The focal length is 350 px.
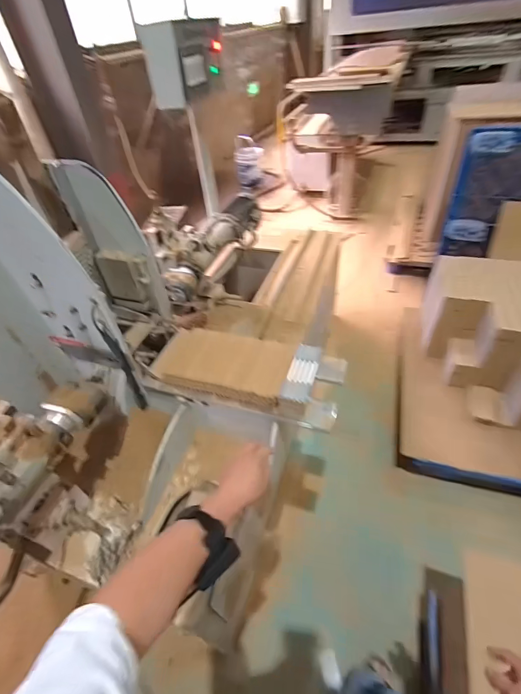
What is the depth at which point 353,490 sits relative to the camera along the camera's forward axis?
1.35m

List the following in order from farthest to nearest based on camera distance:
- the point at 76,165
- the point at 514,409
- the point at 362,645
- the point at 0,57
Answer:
the point at 0,57 > the point at 514,409 > the point at 362,645 > the point at 76,165

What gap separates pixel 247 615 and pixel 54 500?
776 mm

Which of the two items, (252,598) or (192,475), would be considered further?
(252,598)

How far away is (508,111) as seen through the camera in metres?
1.79

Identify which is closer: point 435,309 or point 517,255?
point 435,309

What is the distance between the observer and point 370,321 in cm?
210.2

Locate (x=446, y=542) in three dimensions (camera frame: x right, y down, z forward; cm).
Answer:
(61.0, 64.4, 114.3)

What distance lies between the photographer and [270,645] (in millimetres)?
1103

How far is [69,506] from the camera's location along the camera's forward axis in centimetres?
76.4

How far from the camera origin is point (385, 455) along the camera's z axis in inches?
54.20

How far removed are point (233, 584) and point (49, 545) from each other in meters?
0.53

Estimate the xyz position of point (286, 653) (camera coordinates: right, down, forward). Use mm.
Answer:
(81, 966, 1094)

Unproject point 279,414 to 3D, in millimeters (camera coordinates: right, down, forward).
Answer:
(43, 155, 799)

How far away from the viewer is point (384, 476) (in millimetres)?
1337

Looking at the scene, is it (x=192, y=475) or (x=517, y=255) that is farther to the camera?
(x=517, y=255)

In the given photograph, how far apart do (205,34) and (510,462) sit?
6.491ft

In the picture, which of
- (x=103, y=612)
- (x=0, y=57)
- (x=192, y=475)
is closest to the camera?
(x=103, y=612)

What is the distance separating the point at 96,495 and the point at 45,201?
2.343 ft

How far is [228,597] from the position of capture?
1012 mm

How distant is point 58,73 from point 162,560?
267.2cm

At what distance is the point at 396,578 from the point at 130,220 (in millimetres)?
1368

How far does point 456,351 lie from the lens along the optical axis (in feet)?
5.02
